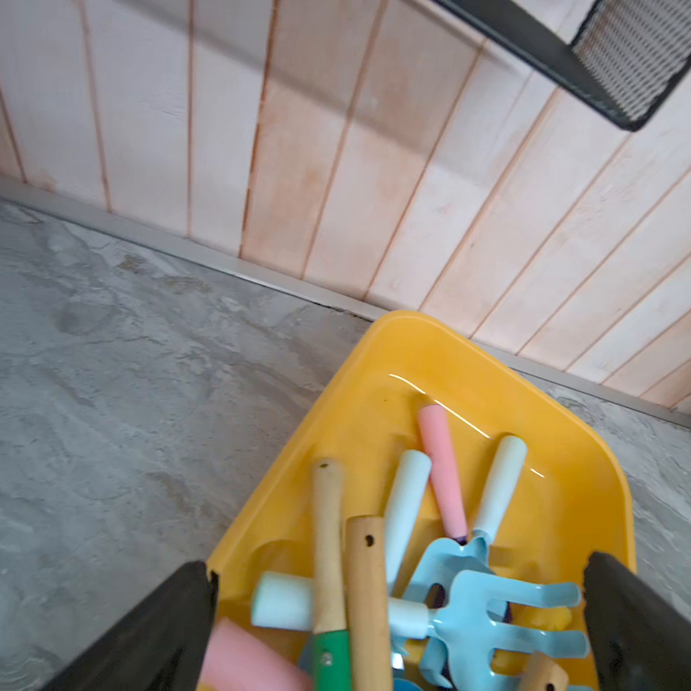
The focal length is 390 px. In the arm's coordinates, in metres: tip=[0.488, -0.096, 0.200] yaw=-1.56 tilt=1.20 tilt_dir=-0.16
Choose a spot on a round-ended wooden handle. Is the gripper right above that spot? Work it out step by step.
Round-ended wooden handle: pixel (327, 469)
Where the gripper would land: (275, 641)
Gap right in the picture ≈ 0.009 m
Gap up in the picture ≈ 0.080 m
Picture right, in the arm's axes = (cos(yaw), sin(yaw)) = (cos(-1.56), sin(-1.56)) = (0.011, -1.000)
Picture up, in the arm's axes = (-sin(yaw), cos(yaw)) = (1.000, 0.011)
Move = gap right * picture right + gap up * picture up = 0.009 * (0.011, -1.000) + 0.080 * (1.000, 0.011) = (0.080, -0.008) m
New position = tip + move = (0.488, -0.096) + (0.080, -0.008) = (0.568, -0.104) m
Length of the move = sqrt(0.080^2 + (-0.008)^2) = 0.080 m
Lined up (within 0.02 m)? 0.080 >= 0.02, so no
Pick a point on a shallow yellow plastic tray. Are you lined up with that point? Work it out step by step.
Shallow yellow plastic tray: pixel (412, 365)
Where the gripper would land: (275, 641)
Gap right in the picture ≈ 0.082 m
Gap up in the picture ≈ 0.193 m
Picture right, in the arm's axes = (cos(yaw), sin(yaw)) = (cos(-1.56), sin(-1.56)) = (0.011, -1.000)
Picture up, in the arm's axes = (-sin(yaw), cos(yaw)) = (1.000, 0.011)
Move = gap right * picture right + gap up * picture up = 0.082 * (0.011, -1.000) + 0.193 * (1.000, 0.011) = (0.194, -0.080) m
New position = tip + move = (0.488, -0.096) + (0.194, -0.080) = (0.682, -0.176) m
Length of the move = sqrt(0.194^2 + (-0.080)^2) = 0.210 m
Lined up (within 0.02 m)? 0.210 >= 0.02, so no
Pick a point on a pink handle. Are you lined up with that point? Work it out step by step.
Pink handle: pixel (431, 416)
Where the gripper would land: (275, 641)
Gap right in the picture ≈ 0.098 m
Gap up in the picture ≈ 0.147 m
Picture right, in the arm's axes = (cos(yaw), sin(yaw)) = (cos(-1.56), sin(-1.56)) = (0.011, -1.000)
Picture up, in the arm's axes = (-sin(yaw), cos(yaw)) = (1.000, 0.011)
Move = gap right * picture right + gap up * picture up = 0.098 * (0.011, -1.000) + 0.147 * (1.000, 0.011) = (0.148, -0.096) m
New position = tip + move = (0.488, -0.096) + (0.148, -0.096) = (0.636, -0.192) m
Length of the move = sqrt(0.148^2 + (-0.096)^2) = 0.176 m
Lined up (within 0.02 m)? 0.176 >= 0.02, so no
